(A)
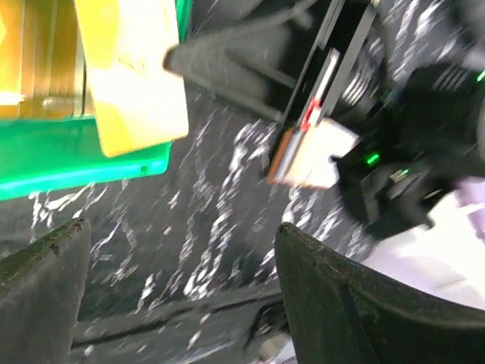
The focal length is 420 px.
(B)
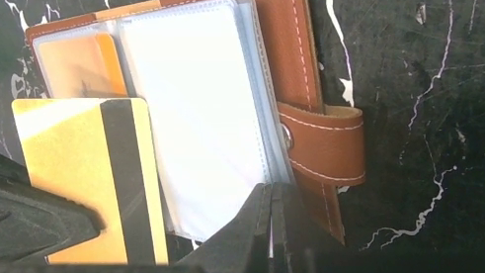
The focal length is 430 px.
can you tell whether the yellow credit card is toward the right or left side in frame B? left
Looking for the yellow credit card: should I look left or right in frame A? left
